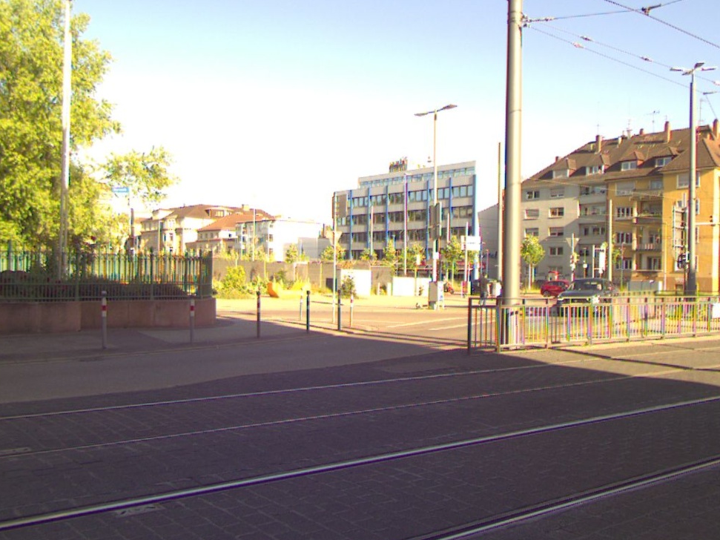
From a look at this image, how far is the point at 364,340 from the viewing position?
14.7 meters

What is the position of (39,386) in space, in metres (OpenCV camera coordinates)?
(-3.88, 1.35, 8.53)

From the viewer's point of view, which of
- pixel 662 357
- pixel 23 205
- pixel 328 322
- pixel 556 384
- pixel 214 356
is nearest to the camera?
pixel 556 384

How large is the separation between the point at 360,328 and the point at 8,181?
134ft

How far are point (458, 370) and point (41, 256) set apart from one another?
1207cm

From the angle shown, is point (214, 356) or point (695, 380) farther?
point (214, 356)

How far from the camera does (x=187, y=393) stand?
8088 millimetres

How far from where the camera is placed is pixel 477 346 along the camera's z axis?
1297cm

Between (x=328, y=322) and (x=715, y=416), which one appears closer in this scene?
(x=715, y=416)

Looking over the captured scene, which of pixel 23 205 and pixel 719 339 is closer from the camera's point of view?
pixel 719 339

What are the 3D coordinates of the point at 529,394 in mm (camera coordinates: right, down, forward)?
(1884, 1351, 8447)

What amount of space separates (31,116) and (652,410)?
50.2 meters

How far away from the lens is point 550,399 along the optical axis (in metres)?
8.10

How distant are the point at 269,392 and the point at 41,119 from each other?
47.3 m

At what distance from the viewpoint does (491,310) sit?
43.3ft

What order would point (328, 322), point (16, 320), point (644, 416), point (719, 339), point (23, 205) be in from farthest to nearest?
point (23, 205)
point (328, 322)
point (719, 339)
point (16, 320)
point (644, 416)

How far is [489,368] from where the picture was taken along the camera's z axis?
35.1 ft

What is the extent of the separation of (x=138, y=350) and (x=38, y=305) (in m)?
3.74

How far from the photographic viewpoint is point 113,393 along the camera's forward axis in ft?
25.6

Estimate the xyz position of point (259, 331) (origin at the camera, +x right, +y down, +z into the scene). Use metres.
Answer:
(-2.28, 1.33, 16.21)

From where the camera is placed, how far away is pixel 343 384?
29.0 feet

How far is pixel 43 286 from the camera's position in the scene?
1559 centimetres

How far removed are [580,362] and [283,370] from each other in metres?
4.89
